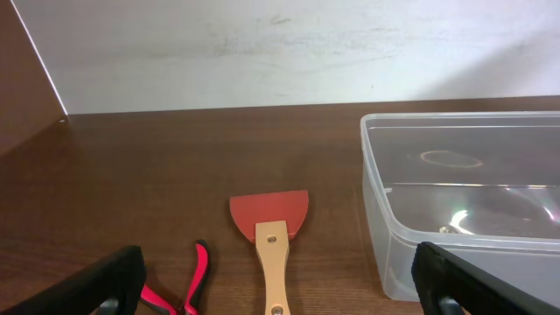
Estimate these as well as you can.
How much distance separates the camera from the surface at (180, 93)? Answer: approx. 626 millimetres
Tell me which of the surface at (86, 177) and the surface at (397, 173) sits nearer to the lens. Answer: the surface at (397, 173)
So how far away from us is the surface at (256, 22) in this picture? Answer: approx. 537 millimetres
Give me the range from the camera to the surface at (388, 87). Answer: approx. 587 millimetres
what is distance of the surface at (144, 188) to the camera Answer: approx. 411 millimetres
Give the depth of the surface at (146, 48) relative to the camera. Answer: approx. 578 millimetres
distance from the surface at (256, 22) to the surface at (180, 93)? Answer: approx. 228 millimetres
